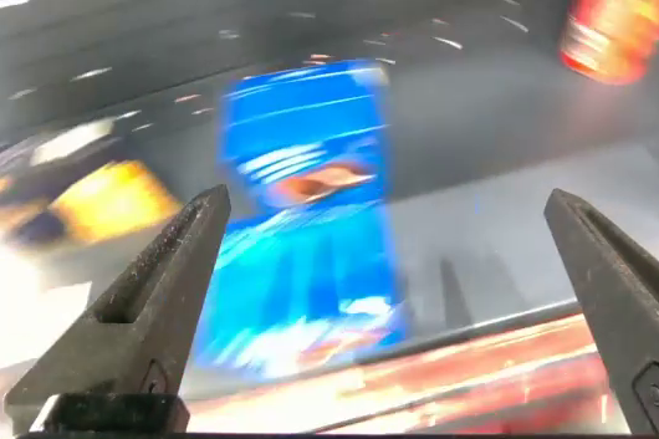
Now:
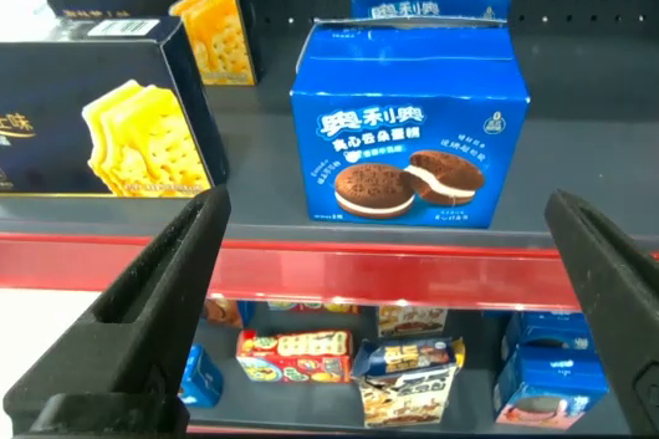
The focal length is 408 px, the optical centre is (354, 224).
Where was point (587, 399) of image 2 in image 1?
hidden
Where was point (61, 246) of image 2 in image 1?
out of view
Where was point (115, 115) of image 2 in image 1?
hidden
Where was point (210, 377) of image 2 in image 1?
hidden
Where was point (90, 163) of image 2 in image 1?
hidden
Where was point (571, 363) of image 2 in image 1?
hidden
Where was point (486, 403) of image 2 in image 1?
hidden
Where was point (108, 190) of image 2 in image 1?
hidden
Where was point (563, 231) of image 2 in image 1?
on the gripper
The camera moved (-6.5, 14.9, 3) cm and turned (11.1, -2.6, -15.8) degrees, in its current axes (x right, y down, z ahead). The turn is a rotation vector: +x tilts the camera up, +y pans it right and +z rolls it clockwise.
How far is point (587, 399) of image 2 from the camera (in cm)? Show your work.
In image 1: hidden, so can't triangulate
Depth by eye ≈ 47.0 cm
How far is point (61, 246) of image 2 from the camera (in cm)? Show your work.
In image 1: out of view, so can't triangulate
Depth by eye ≈ 25.5 cm
